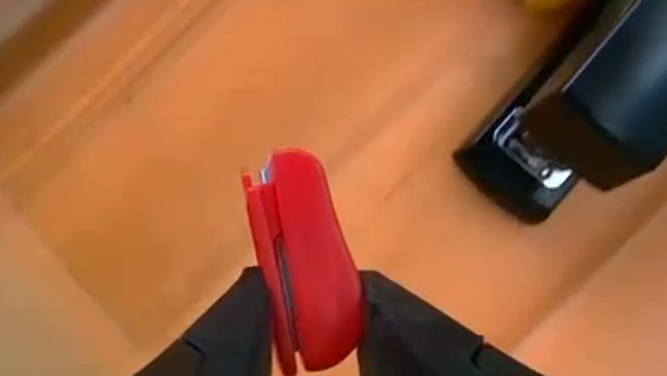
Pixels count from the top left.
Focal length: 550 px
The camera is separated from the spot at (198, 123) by 7 inches.
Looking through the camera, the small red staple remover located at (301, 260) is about 4 inches away.
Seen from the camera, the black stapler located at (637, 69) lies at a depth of 5 inches.
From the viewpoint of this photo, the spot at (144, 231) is 6 inches away.
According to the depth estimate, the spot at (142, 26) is 7 inches from the camera.
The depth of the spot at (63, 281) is 6 inches.
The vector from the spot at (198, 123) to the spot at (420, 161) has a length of 3 inches.
